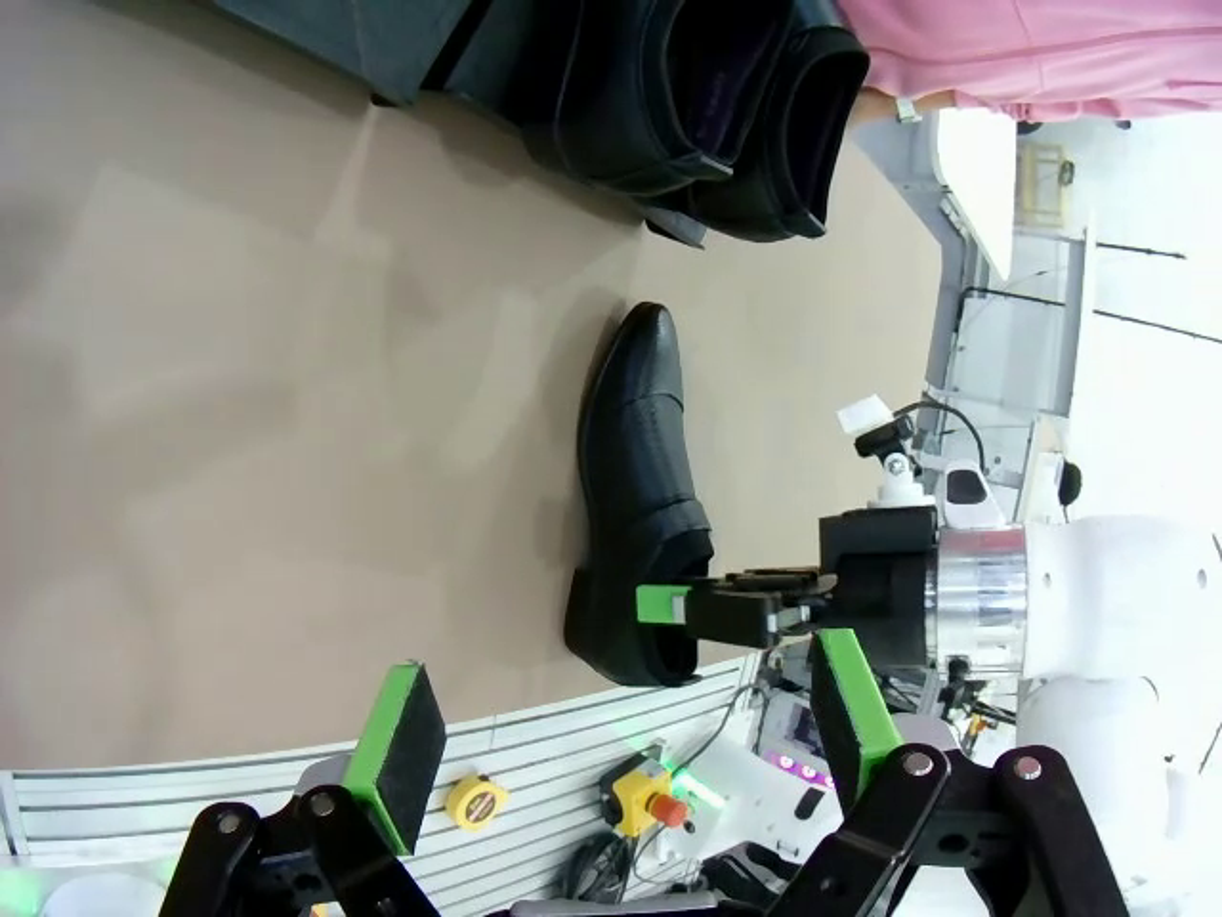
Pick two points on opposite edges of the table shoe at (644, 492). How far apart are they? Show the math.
Real size ≈ 27.1 cm
Edge pixels: (631, 683), (658, 304)
Apparent size = √((658 − 631)² + (683 − 304)²) = 380 px
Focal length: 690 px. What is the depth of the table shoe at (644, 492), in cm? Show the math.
Depth = focal length × real size ÷ apparent size = 690 × 27.1 ÷ 380 = 49.2 cm
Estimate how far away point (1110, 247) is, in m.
3.178
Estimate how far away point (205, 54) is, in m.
0.246
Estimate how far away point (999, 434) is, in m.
3.431
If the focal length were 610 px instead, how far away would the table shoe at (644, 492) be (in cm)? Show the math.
Depth = focal length × real size ÷ apparent size = 610 × 27.1 ÷ 380 = 43.5 cm
